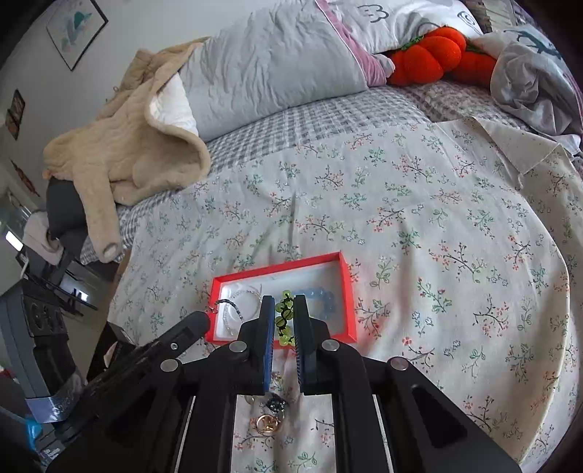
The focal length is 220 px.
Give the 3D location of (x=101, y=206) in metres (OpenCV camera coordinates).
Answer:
(-0.805, -0.172, 0.725)

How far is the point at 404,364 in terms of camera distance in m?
0.064

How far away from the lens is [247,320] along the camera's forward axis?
0.899ft

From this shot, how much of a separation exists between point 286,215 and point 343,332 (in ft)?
0.841

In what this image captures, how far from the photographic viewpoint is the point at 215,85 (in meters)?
0.602

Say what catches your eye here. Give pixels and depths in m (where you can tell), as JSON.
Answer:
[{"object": "gold ring", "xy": [268, 424]}, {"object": "small dark charm", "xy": [276, 403], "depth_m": 0.223}, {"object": "lime-green bead bracelet", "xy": [283, 317]}, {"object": "beige fleece garment", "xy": [124, 156], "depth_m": 0.771}, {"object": "pale blue bead bracelet", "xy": [323, 297]}]

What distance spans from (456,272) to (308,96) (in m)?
0.631

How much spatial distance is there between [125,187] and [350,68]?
1.023 m

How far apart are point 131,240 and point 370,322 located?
0.814 metres

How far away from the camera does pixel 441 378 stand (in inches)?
6.43

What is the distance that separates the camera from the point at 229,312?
0.291 metres

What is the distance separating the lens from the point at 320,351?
0.076m

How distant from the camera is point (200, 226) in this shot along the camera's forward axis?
52.0 centimetres

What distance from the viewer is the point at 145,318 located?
0.395m

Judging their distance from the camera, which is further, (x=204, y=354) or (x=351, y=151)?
(x=351, y=151)

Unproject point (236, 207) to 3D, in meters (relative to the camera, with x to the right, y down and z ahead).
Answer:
(-0.109, -0.086, 0.489)

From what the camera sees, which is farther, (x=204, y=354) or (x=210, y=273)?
(x=210, y=273)

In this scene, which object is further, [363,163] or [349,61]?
[349,61]
